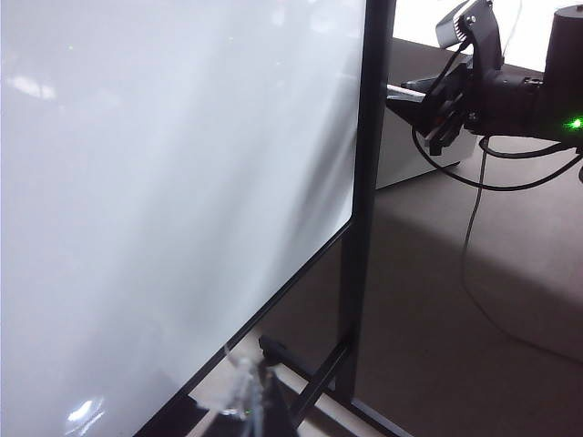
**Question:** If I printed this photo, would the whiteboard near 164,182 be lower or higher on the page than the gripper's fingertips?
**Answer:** higher

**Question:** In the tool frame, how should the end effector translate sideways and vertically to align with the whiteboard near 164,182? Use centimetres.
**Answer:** left 9, down 4

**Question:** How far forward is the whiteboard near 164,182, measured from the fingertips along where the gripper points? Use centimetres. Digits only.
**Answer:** 20

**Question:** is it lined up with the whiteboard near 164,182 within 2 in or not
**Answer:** no

